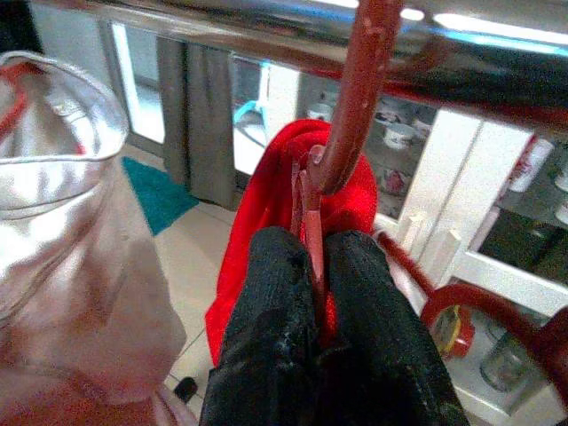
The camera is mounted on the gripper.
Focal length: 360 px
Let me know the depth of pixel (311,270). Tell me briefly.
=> Looks like 3 in.
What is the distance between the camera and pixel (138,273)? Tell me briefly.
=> Roughly 13 in.
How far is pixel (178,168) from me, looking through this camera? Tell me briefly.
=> Approximately 48 in.
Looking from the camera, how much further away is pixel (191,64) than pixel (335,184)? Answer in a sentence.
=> Depth difference is 35 in.
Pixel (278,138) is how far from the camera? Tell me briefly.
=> Estimated at 6 in.
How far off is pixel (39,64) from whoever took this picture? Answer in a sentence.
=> It's about 10 in away.
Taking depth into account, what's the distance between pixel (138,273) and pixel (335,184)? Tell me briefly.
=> ~11 in
